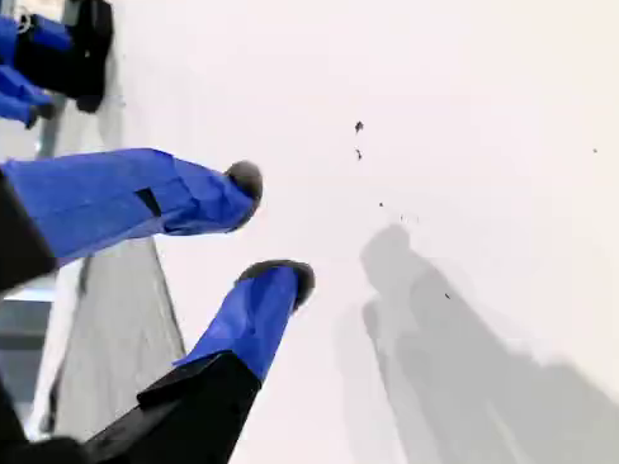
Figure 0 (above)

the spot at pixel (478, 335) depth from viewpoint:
11.6 centimeters
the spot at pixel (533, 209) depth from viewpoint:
11.0 centimeters
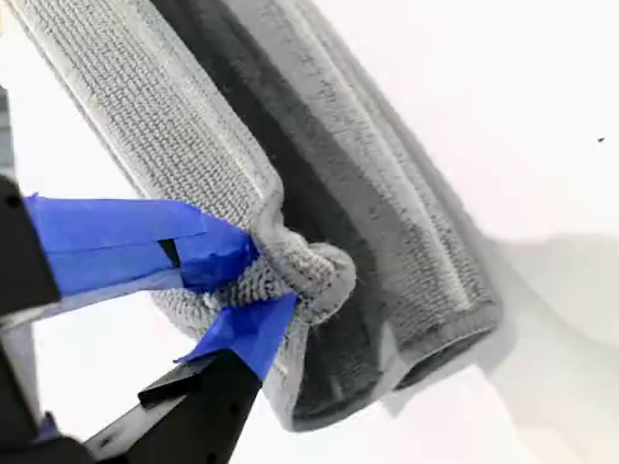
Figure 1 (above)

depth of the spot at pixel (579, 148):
13.5 centimeters
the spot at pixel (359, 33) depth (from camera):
18.2 centimeters
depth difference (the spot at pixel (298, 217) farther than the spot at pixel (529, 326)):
3.3 centimeters
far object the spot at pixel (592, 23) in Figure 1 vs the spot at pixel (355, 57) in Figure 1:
The spot at pixel (355, 57) in Figure 1
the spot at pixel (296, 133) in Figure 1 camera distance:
18.6 centimeters
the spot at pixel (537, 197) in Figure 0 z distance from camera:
10.9 centimeters
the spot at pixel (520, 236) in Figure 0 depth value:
11.1 centimeters
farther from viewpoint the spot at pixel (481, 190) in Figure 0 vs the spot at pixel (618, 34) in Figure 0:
The spot at pixel (481, 190) in Figure 0
